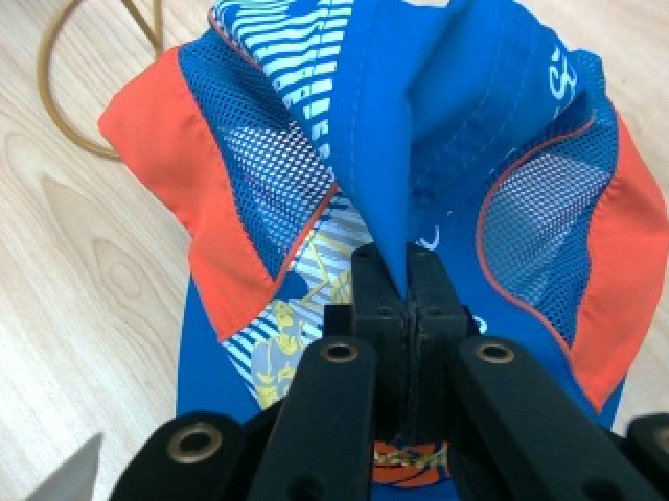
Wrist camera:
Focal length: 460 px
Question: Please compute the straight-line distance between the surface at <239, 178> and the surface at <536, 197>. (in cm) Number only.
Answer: 9.6

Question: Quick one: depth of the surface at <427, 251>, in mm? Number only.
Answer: 118

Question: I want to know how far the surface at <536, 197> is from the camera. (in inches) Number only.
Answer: 5.7

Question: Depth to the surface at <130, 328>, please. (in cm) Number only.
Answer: 25.4

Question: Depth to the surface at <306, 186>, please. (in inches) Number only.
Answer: 5.4

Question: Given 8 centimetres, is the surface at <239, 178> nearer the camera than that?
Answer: nope

